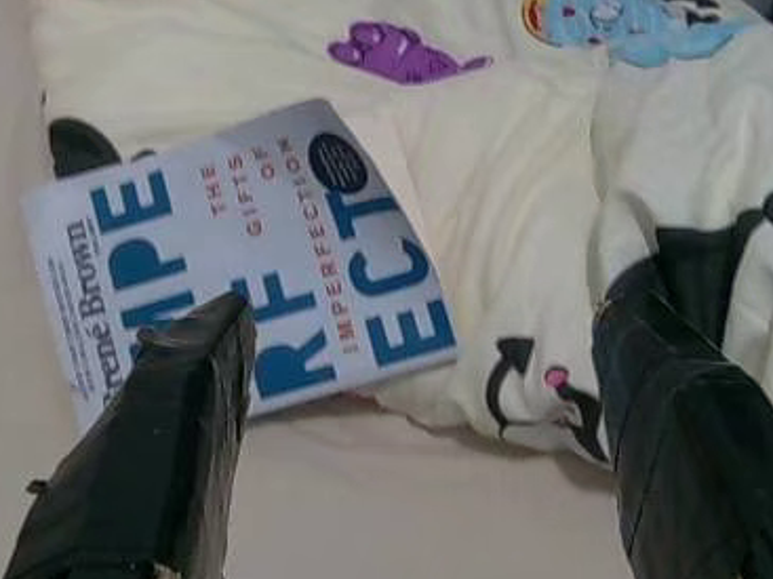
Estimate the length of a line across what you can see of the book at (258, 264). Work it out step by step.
Actual size ≈ 18.8 cm
Edge pixels: (53, 323), (409, 222)
Size in pixels = sqrt((409 - 53)^2 + (323 - 222)^2) = 370 px
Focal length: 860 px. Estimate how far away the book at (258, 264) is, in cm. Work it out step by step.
Distance from the camera = focal length * actual size / size in pixels = 860 * 18.8 / 370 = 43.7 cm
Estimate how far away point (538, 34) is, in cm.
65.9
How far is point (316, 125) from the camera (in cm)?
40.0
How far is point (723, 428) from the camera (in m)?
0.074
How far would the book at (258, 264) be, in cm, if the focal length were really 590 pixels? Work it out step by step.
Distance from the camera = focal length * actual size / size in pixels = 590 * 18.8 / 370 = 30.0 cm
